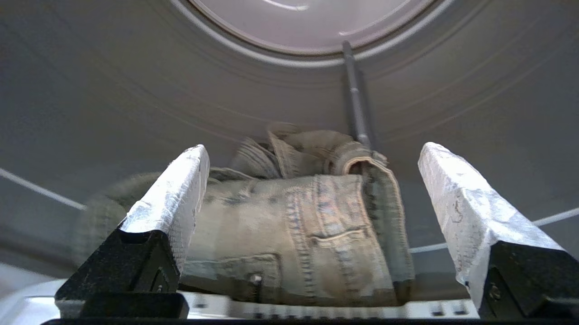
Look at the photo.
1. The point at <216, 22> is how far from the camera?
Maybe 60 centimetres.
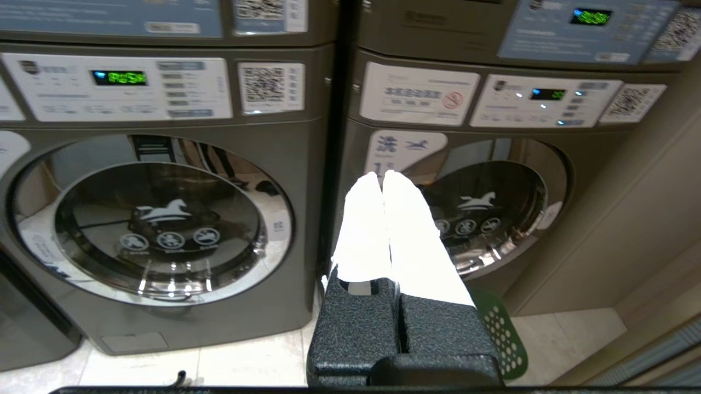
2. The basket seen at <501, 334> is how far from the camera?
Maybe 103 centimetres.
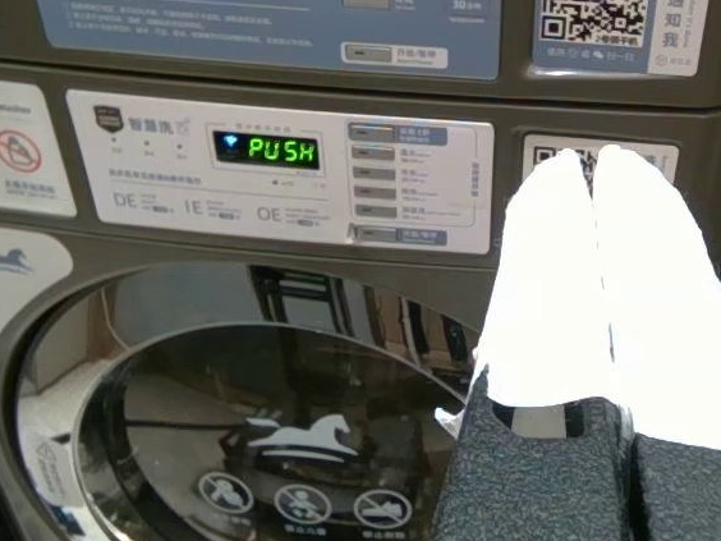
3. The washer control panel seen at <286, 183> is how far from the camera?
Maybe 57 centimetres.
